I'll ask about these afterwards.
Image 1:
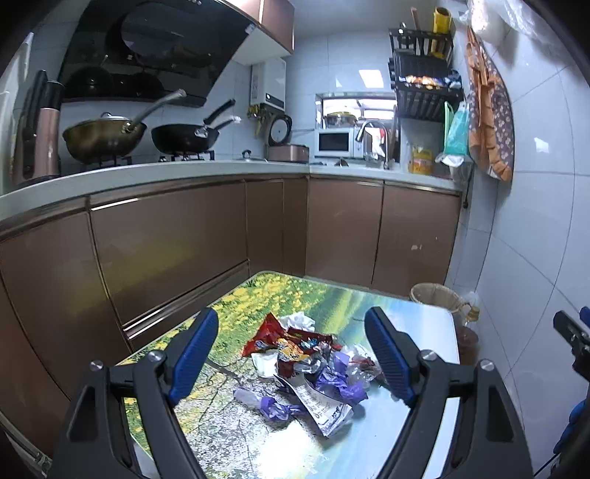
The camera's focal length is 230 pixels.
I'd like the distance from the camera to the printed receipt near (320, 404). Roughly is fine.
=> 0.26 m.
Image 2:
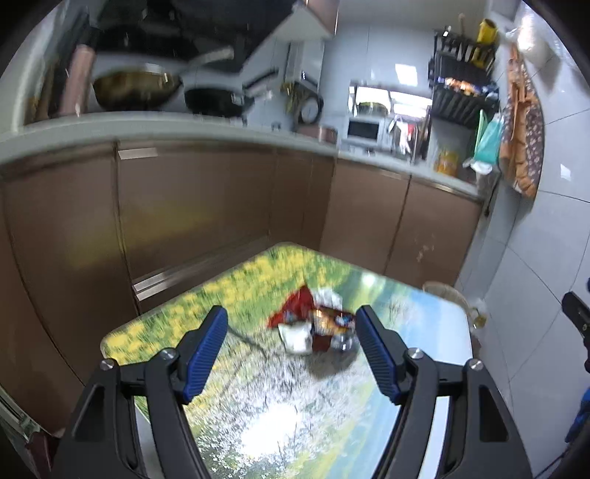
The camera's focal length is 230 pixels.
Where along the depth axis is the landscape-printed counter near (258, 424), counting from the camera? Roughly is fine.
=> 0.21 m.
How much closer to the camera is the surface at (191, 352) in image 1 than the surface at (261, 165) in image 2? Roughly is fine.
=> 0.64 m.
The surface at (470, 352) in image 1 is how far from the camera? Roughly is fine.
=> 0.63 m.
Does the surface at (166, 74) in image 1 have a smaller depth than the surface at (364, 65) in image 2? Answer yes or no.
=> Yes.
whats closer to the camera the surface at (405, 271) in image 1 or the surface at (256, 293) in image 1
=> The surface at (256, 293) in image 1.
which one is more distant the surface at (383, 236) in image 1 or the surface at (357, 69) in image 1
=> The surface at (357, 69) in image 1.
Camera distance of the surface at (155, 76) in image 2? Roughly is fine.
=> 0.42 m.
